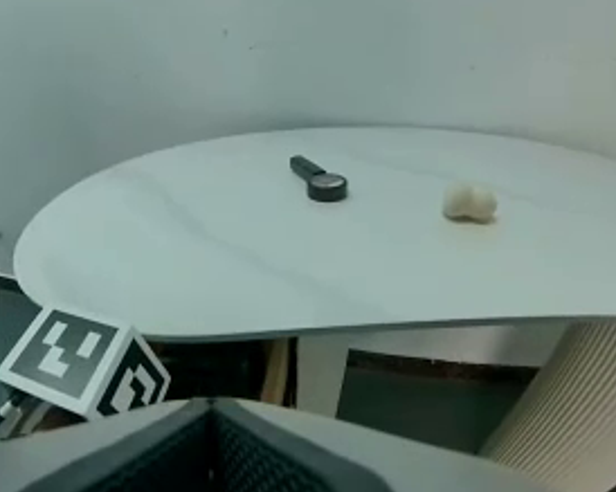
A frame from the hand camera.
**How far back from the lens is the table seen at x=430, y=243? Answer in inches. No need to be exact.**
Around 13 inches.

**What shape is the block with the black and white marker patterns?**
A cube with cut corners

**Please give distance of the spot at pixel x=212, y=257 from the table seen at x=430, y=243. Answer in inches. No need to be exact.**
It comes to 8 inches.

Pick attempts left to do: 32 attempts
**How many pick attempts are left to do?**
There are 32 pick attempts left to do.

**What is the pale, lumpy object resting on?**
The pale, lumpy object is on the white table.

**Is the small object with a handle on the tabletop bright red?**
No, the object with a handle is dark grey or black.

